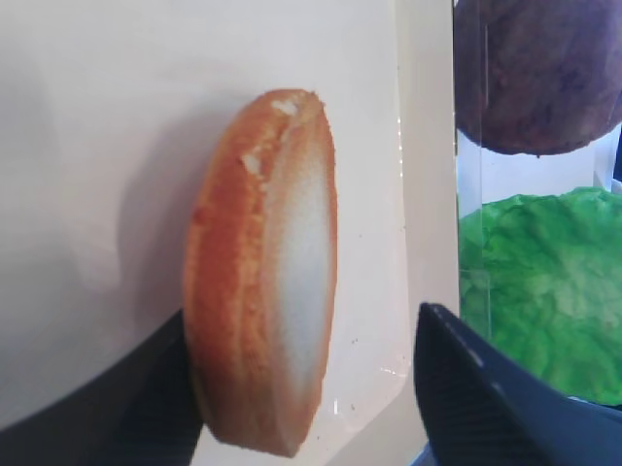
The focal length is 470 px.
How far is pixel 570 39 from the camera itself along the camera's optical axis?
0.203m

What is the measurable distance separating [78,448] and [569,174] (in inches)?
21.28

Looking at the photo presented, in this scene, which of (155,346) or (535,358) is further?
(535,358)

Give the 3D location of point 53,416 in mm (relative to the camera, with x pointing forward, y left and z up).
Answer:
(69, 37, -30)

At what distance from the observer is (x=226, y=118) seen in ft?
0.493

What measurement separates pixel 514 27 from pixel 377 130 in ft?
0.260

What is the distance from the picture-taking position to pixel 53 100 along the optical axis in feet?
0.372

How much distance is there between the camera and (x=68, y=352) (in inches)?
4.74

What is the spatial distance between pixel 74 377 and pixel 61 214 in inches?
1.64

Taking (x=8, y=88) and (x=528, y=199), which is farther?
(x=528, y=199)

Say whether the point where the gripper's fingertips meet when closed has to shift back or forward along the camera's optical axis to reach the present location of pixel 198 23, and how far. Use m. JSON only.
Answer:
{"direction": "forward", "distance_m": 0.019}

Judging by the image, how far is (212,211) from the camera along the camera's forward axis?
0.303 ft

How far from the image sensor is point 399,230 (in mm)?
233

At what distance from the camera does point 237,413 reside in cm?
10.0

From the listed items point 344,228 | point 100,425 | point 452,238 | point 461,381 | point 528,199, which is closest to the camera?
point 100,425

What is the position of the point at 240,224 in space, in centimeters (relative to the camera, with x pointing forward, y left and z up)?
(9.1, 1.4, -0.3)

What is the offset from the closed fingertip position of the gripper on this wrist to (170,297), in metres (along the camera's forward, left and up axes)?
(0.019, 0.043, 0.003)

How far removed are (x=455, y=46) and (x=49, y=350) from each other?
8.35 inches

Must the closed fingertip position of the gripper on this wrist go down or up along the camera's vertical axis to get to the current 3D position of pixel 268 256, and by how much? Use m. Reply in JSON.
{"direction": "up", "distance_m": 0.019}

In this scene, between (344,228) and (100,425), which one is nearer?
(100,425)

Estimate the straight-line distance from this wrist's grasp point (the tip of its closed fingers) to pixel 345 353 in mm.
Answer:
95

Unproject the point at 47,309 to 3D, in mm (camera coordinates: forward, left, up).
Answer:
(116, 64, -24)

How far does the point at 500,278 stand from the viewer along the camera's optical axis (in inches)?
10.59

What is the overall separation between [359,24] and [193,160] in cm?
9.7

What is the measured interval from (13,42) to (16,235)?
43 millimetres

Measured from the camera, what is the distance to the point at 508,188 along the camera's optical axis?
0.365 meters

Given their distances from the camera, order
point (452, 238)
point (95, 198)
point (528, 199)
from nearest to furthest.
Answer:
point (95, 198), point (452, 238), point (528, 199)
